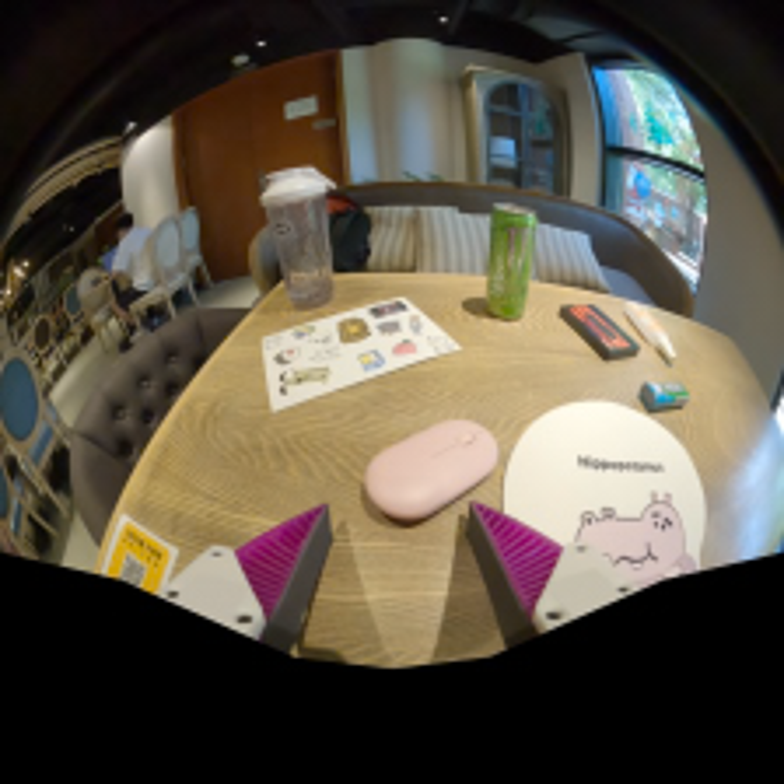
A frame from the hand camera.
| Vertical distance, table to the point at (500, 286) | 5 cm. |
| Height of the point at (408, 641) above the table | 0 cm. |
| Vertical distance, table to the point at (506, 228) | 12 cm. |
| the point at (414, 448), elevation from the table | 2 cm. |
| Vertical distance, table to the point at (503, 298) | 3 cm. |
